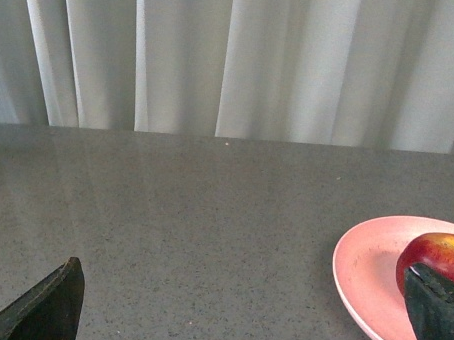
Robot self-check: advance 40 centimeters in gripper direction; still short of the apple?

no

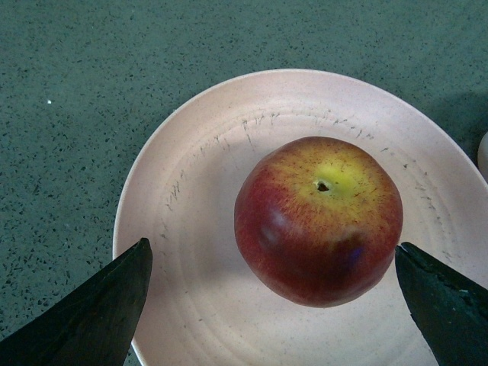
Robot self-check: advance 0.9 centimeters in gripper direction; still short of the apple?

yes

